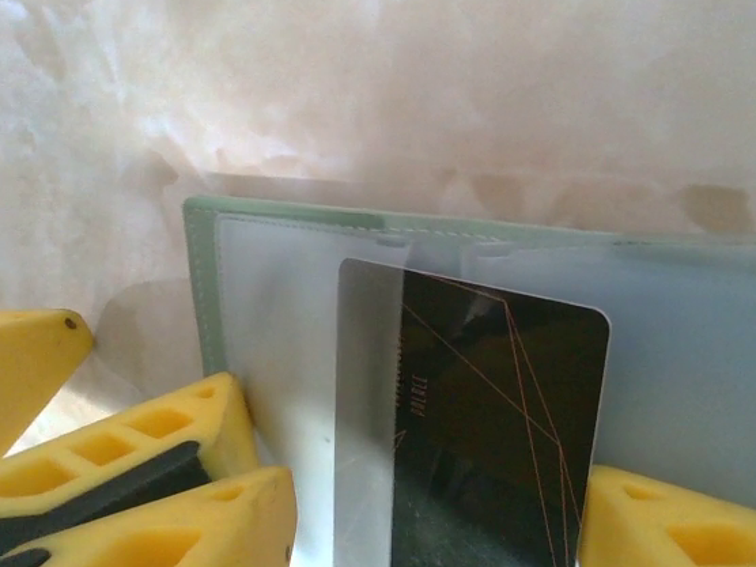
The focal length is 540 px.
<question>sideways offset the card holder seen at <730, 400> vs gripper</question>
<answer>Right 4.7 cm</answer>
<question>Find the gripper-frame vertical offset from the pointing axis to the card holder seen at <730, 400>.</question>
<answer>Up 2.0 cm</answer>
